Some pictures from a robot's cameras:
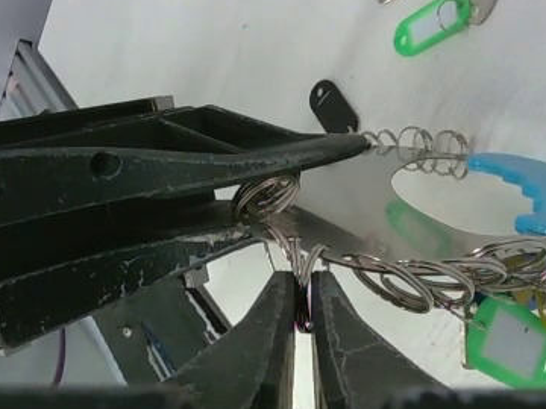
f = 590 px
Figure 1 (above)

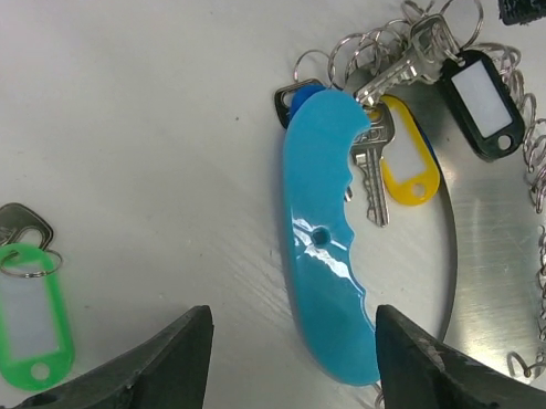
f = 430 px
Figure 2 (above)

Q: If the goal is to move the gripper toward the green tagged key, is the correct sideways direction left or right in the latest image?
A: Left
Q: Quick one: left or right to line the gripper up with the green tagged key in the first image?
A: Right
